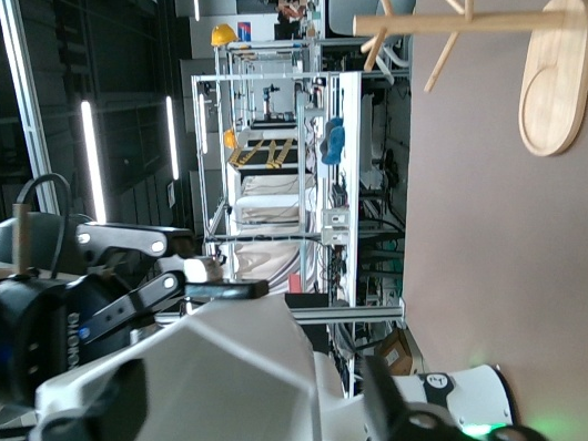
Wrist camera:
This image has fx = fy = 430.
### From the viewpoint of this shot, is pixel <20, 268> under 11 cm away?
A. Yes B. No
B. No

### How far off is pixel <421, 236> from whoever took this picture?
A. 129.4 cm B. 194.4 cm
A. 129.4 cm

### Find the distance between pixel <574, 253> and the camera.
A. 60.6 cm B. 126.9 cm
A. 60.6 cm

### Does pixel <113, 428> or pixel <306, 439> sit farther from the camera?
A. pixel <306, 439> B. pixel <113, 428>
A. pixel <306, 439>

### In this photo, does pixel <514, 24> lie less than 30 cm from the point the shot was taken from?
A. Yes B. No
B. No

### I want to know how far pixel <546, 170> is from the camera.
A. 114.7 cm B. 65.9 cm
B. 65.9 cm

